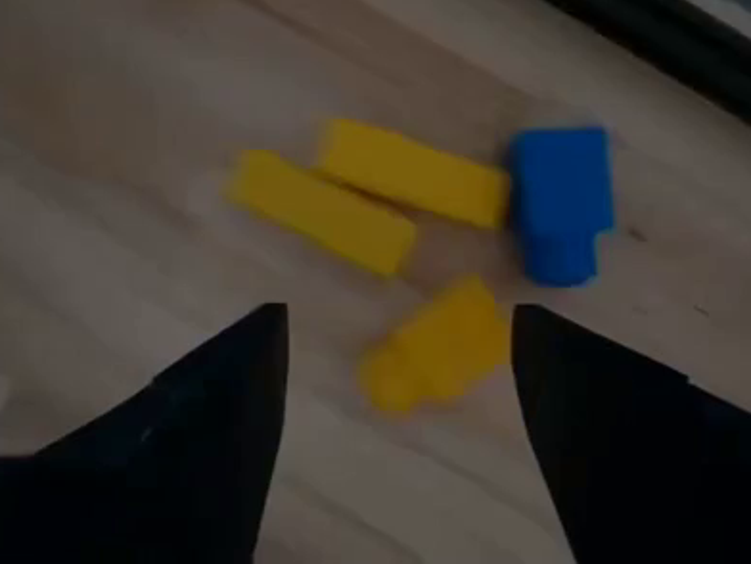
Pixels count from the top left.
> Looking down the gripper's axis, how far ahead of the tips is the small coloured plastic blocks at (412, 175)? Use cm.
Looks like 13.8 cm.
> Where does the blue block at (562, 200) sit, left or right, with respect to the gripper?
Looks like right.
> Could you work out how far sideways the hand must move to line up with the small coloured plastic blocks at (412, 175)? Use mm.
That's 15 mm to the right.
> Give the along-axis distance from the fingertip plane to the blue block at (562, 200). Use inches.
Approx. 4.7 in.
